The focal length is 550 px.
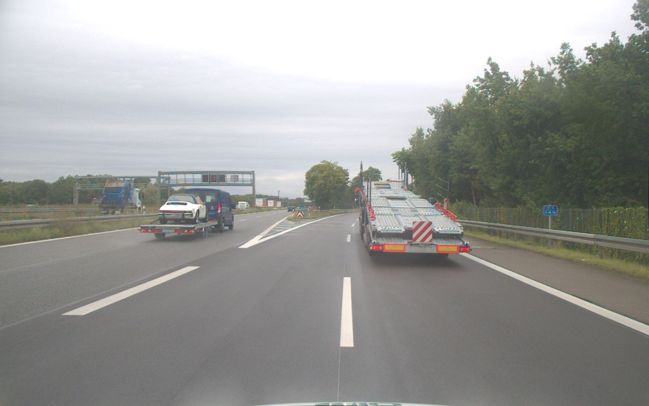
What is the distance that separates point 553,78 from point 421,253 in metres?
25.9

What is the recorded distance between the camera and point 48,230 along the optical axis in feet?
75.5

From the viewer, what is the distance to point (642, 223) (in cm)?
1701

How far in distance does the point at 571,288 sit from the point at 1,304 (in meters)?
10.1

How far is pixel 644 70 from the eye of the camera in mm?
21648

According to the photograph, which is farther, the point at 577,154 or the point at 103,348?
the point at 577,154

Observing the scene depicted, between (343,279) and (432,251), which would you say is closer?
(343,279)

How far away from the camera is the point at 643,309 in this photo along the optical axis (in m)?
8.69

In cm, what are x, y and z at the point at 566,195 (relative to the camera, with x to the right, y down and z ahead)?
(1232, -19, 2843)

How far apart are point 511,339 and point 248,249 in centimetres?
1333

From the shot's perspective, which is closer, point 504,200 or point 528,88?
point 528,88

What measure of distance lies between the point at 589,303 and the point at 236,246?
13.9 m

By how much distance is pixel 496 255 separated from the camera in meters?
18.2

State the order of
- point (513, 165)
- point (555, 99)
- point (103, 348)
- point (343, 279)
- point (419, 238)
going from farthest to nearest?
1. point (513, 165)
2. point (555, 99)
3. point (419, 238)
4. point (343, 279)
5. point (103, 348)

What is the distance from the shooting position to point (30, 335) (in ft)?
20.6

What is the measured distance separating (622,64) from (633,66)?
413cm

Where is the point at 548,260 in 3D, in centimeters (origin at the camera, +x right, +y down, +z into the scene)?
(660, 175, 1646)

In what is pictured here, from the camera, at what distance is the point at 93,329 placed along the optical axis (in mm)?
6666

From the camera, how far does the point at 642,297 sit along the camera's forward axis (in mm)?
9733

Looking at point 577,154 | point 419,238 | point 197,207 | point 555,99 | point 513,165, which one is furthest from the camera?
point 513,165

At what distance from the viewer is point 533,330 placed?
23.0 feet

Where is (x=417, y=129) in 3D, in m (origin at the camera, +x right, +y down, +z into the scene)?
(12.61, -9.58, 77.99)

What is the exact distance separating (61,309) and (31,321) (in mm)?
882
